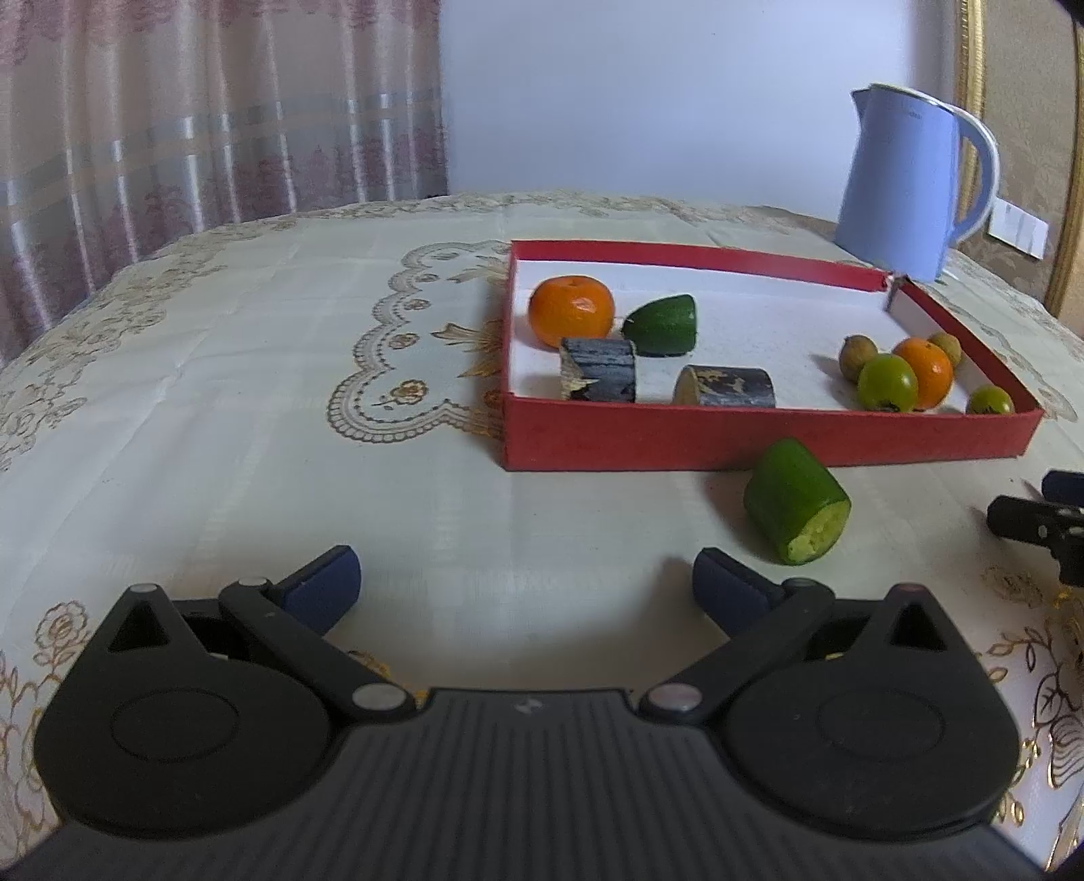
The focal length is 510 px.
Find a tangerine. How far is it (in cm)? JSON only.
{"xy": [571, 312], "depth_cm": 24.6}
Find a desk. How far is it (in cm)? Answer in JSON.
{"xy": [272, 421], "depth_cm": 21.4}
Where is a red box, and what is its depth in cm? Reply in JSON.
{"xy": [746, 441], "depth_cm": 17.6}
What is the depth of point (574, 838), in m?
0.037
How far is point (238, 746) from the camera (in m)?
0.045
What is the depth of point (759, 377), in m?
0.183
